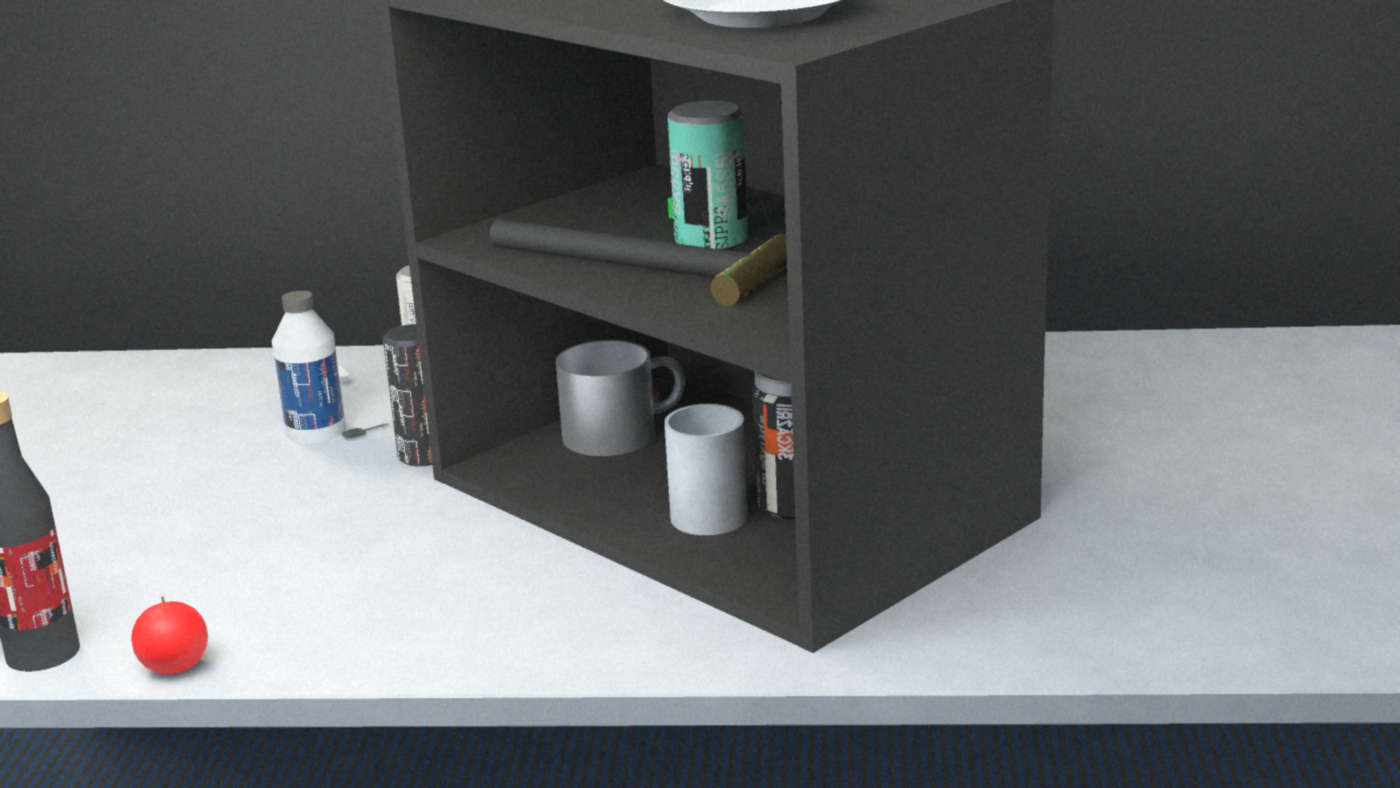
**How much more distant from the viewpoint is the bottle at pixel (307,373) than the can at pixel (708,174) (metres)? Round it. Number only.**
0.3

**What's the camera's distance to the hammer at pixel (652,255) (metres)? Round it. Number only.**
1.6

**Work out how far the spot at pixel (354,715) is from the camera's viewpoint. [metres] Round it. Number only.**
1.5

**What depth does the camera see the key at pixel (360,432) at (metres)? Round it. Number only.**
2.0

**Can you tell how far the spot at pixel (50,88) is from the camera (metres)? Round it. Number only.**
2.3

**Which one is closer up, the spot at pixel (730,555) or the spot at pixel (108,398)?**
spot at pixel (730,555)

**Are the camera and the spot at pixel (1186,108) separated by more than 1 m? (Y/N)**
Y

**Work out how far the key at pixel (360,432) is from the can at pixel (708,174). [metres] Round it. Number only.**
0.5

